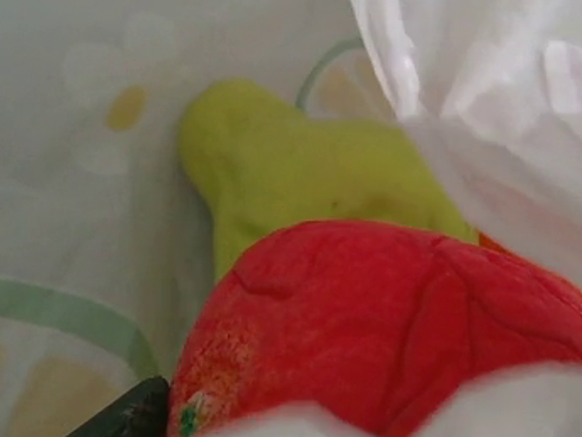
To focus on the green pear-shaped fruit seen at <299, 176> instead of the red fruit seen at <392, 326>, should a photographer set the lens farther or nearer?
Answer:
farther
Reading across the image the way English is read, which one comes earlier, the green pear-shaped fruit seen at <299, 176> or the red fruit seen at <392, 326>?
Answer:
the green pear-shaped fruit
If you scatter-plot the objects' pixel coordinates on matplotlib's default y-up axes without inverting them, which of the green pear-shaped fruit seen at <299, 176> or the red fruit seen at <392, 326> is plotted higher?
Answer:
the red fruit
Wedging a spacer between the red fruit seen at <392, 326> and the green pear-shaped fruit seen at <299, 176>, should it be placed just left or right of the red fruit seen at <392, 326> in the image?
Answer:
left
If the two objects were slid sideways until they lined up along the camera's line of sight, which would block the other from view, the green pear-shaped fruit seen at <299, 176> or the red fruit seen at <392, 326>?
Answer:
the red fruit
